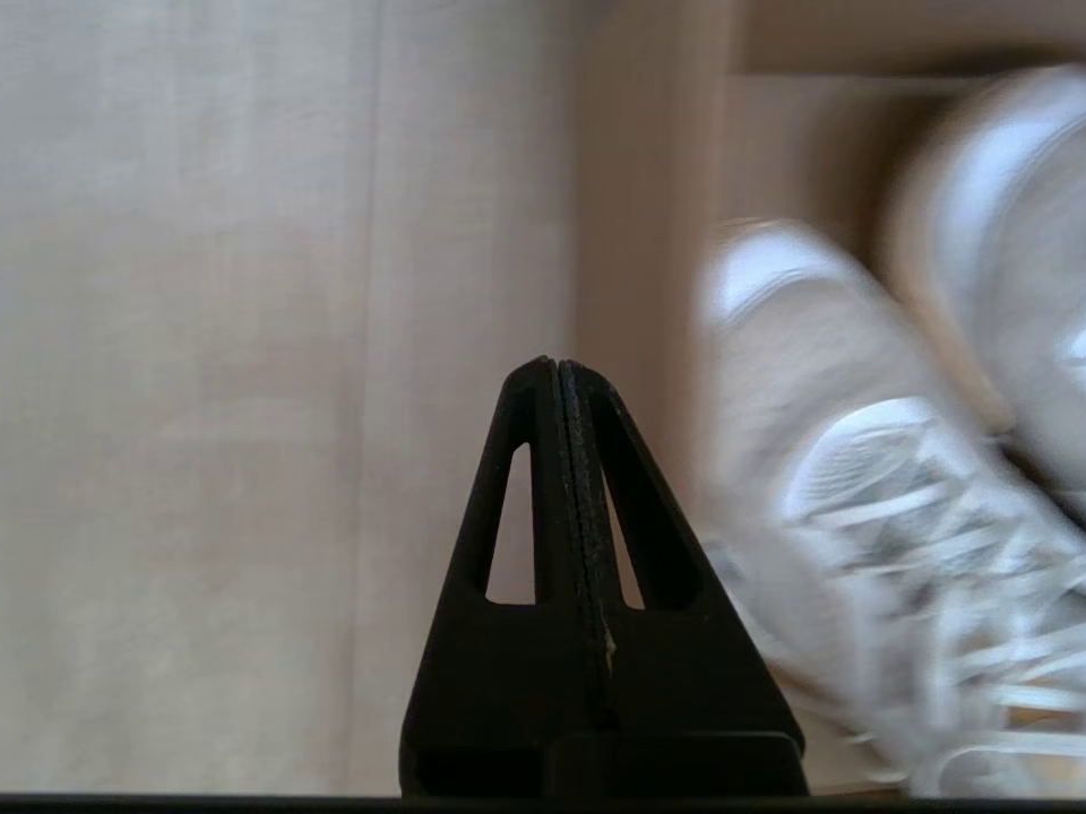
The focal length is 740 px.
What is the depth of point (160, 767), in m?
0.305
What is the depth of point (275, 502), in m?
0.289
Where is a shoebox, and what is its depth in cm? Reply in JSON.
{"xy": [760, 103], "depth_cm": 27.3}
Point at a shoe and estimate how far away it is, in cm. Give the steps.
Pixel: (1048, 261)
Edge pixels: (1048, 68), (1048, 488)
Apparent size = 488 - 68 = 420 px
True size ≈ 14.1 cm
Distance from the camera = focal length * true size / apparent size = 740 * 14.1 / 420 = 24.8 cm
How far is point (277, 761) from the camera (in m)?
0.310
